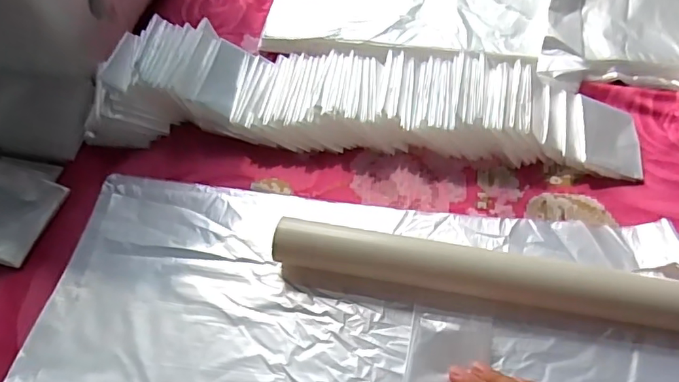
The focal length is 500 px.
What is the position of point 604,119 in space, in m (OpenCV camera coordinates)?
(0.258, -0.070, 0.474)

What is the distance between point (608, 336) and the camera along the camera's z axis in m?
0.378

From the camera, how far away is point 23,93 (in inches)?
20.99

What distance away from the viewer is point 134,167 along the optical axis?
0.506 m

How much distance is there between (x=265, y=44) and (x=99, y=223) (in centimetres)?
25.0

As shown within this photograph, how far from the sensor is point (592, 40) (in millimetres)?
534

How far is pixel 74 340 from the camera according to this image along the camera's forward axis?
1.354 feet

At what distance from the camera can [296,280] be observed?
1.404 ft

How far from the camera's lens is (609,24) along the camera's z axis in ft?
1.785

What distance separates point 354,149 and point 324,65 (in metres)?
0.089

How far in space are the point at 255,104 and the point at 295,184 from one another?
86 millimetres

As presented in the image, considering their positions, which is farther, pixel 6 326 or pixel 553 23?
pixel 553 23

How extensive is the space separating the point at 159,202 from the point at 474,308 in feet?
0.976

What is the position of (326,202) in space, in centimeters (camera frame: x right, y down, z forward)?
(-1.1, 1.1, 47.3)

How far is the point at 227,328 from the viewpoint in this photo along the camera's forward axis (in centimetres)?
40.9

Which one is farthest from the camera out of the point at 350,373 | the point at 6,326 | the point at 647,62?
the point at 647,62

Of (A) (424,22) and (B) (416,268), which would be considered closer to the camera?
(B) (416,268)

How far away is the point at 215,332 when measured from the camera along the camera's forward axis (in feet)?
1.336

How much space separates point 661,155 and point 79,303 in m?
0.540

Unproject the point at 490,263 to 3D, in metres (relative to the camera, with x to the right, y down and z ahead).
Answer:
(0.124, 0.059, 0.401)

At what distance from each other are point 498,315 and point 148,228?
0.313 metres

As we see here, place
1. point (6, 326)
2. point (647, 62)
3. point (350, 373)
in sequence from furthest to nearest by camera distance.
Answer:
1. point (647, 62)
2. point (6, 326)
3. point (350, 373)

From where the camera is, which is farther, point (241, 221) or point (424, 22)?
point (424, 22)
